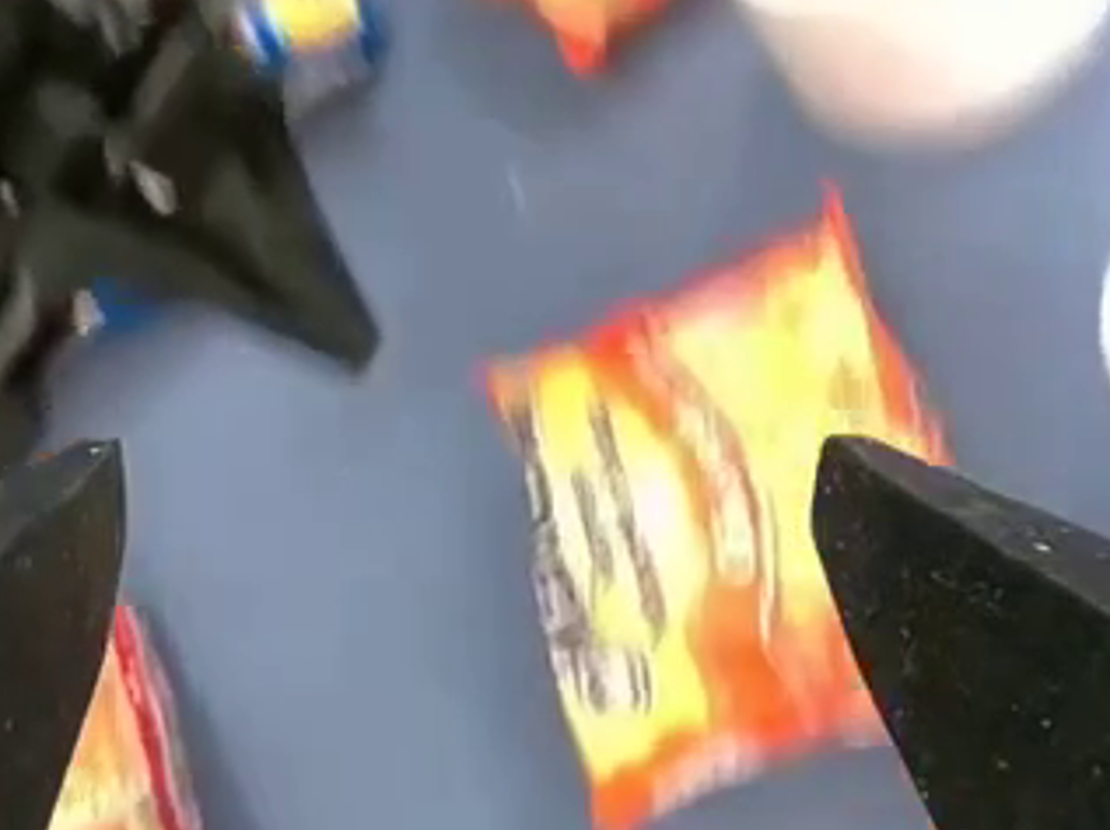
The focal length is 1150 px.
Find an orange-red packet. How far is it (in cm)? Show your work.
Location: (670, 415)
Edge pixels: (640, 306), (812, 746)
Span in the image = sqrt((812 - 640)^2 + (746 - 306)^2) = 472 px
Actual span ≈ 11.8 cm
Distance = focal length * actual span / span in the image = 1150 * 11.8 / 472 = 28.8 cm
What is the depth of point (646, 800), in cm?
27.9
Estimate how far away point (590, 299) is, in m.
0.38
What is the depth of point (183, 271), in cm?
27.6
